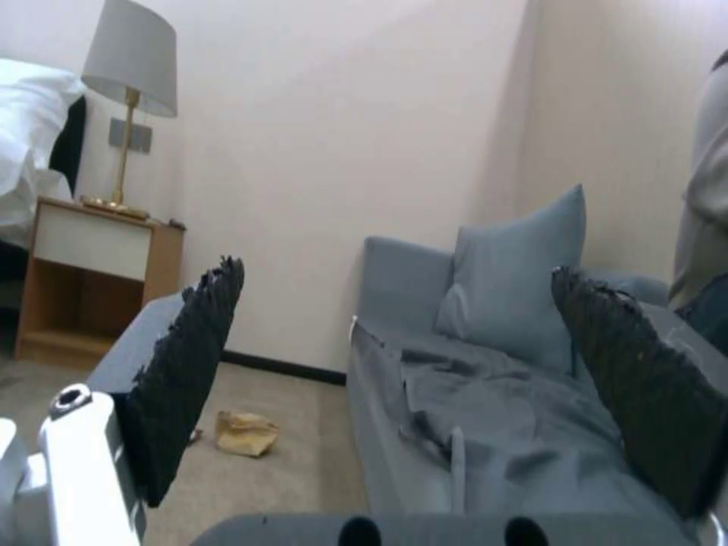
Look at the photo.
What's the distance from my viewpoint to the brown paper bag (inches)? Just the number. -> 43
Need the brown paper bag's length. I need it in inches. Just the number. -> 7
